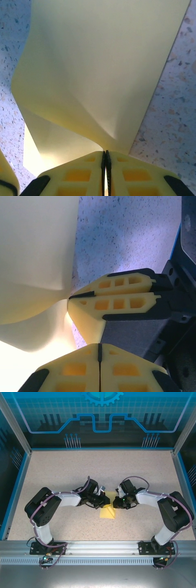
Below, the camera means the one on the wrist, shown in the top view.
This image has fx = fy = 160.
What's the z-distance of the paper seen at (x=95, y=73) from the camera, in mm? Roughly 95 mm from the viewpoint.
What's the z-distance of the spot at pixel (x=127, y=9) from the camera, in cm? Close to 7.7 cm.
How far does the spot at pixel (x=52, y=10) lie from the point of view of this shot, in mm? Depth: 101 mm.
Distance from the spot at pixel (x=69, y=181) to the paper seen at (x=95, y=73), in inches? 2.3 in
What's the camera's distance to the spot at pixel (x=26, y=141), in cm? Its depth is about 15.2 cm.
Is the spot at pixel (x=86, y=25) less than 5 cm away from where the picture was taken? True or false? False
